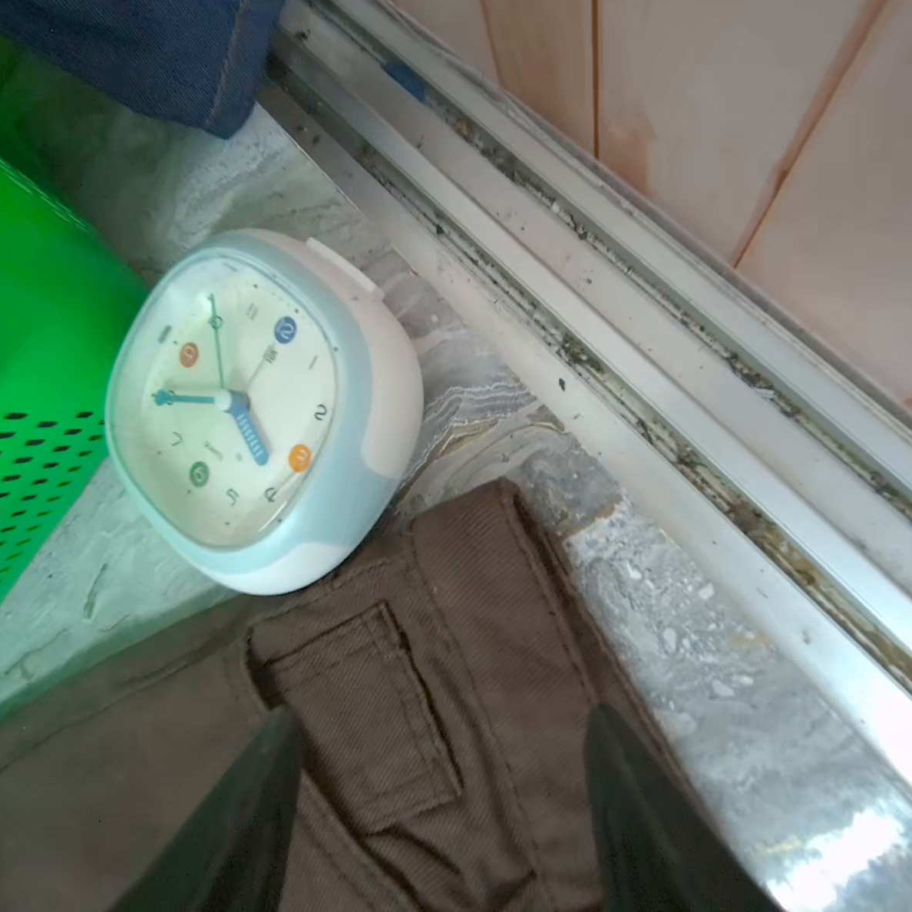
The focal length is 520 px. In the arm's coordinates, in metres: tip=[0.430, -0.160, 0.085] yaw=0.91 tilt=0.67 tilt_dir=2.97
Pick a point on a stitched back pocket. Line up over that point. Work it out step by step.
Stitched back pocket: pixel (348, 683)
Going straight down, the gripper lands at: (498, 656)
Offset right in the image ≈ -0.049 m
Offset up in the image ≈ -0.012 m
Image right, in the arm's axes = (cos(yaw), sin(yaw)) = (cos(0.91), sin(0.91)) = (0.614, 0.790)
Image up, in the arm's axes = (-sin(yaw), cos(yaw)) = (-0.790, 0.614)
Move = offset right × image right + offset up × image up = -0.049 × (0.614, 0.790) + (-0.012) × (-0.790, 0.614) = (-0.021, -0.046) m
New position = tip + move = (0.430, -0.160) + (-0.021, -0.046) = (0.409, -0.206) m
Length of the move = √((-0.021)² + (-0.046)²) = 0.051 m
Lined up to begin with (within 0.02 m)? 0.051 ≥ 0.02, so no
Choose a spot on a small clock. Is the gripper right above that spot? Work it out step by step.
Small clock: pixel (266, 379)
Going straight down, the gripper lands at: (498, 656)
Offset right in the image ≈ -0.066 m
Offset up in the image ≈ 0.075 m
Image right, in the arm's axes = (cos(yaw), sin(yaw)) = (cos(0.91), sin(0.91)) = (0.614, 0.790)
Image up, in the arm's axes = (-sin(yaw), cos(yaw)) = (-0.790, 0.614)
Move = offset right × image right + offset up × image up = -0.066 × (0.614, 0.790) + 0.075 × (-0.790, 0.614) = (-0.100, -0.006) m
New position = tip + move = (0.430, -0.160) + (-0.100, -0.006) = (0.330, -0.166) m
Length of the move = √((-0.100)² + (-0.006)²) = 0.100 m
Lined up (within 0.02 m)? 0.100 ≥ 0.02, so no
